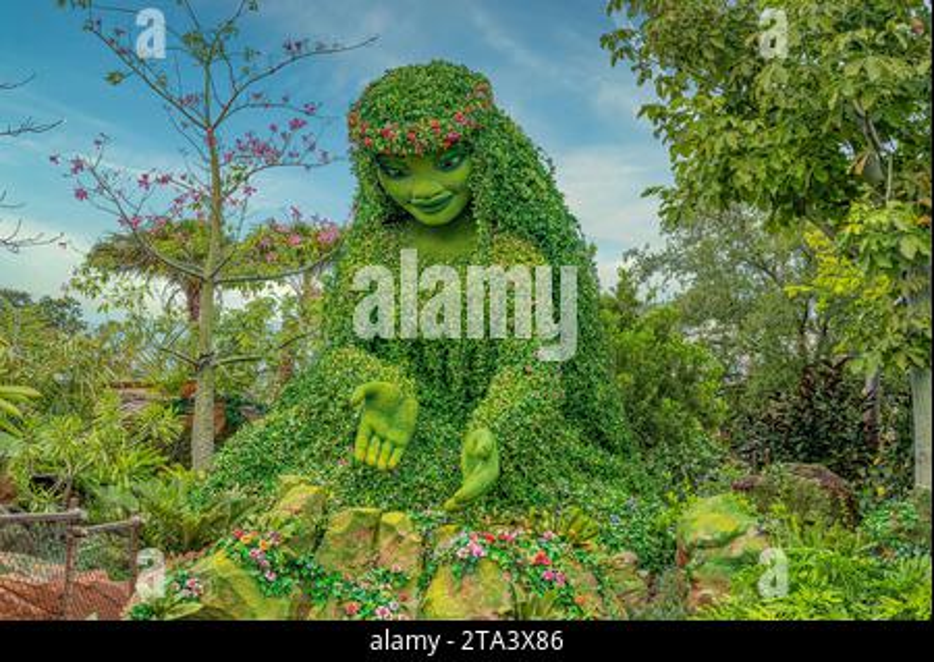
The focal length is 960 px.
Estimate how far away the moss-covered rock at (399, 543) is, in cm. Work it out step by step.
Edge pixels: (399, 511), (399, 571)
Real size ≈ 33.2 cm
Size in the image = 571 - 511 = 60 px
Depth = focal length · real size / size in the image = 960 · 33.2 / 60 = 531.2 cm
